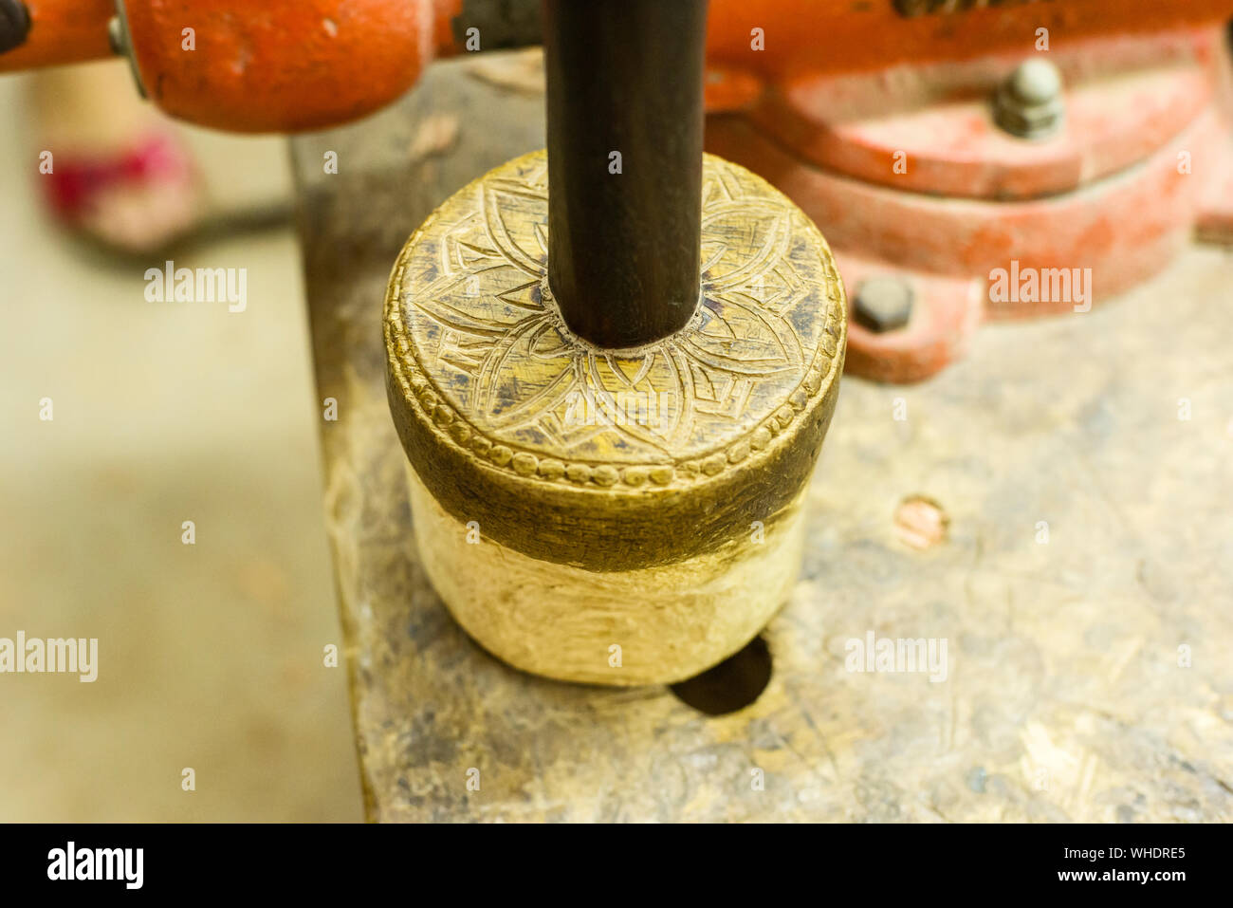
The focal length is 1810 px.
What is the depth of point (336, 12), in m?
0.452
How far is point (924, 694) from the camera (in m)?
0.456
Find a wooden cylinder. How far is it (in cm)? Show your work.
Position in the image: (615, 434)
Endpoints: (541, 152), (617, 681)
Span in the image = √((617 − 541)² + (681 − 152)²) = 534 px
Actual span ≈ 12.1 cm
Depth = focal length × actual span ÷ span in the image = 1810 × 12.1 ÷ 534 = 41.0 cm
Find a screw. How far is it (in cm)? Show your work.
Position in the image: (1031, 100)
Endpoints: (1019, 136), (1044, 61)
Span in the image = √((1044 − 1019)² + (136 − 61)²) = 79 px
Actual span ≈ 2.3 cm
Depth = focal length × actual span ÷ span in the image = 1810 × 2.3 ÷ 79 = 52.7 cm
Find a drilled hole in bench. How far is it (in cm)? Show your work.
Position in the image: (728, 681)
Endpoints: (686, 703), (769, 658)
Span in the image = √((769 − 686)² + (703 − 658)²) = 94 px
Actual span ≈ 2.4 cm
Depth = focal length × actual span ÷ span in the image = 1810 × 2.4 ÷ 94 = 46.2 cm
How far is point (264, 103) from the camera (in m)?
0.466
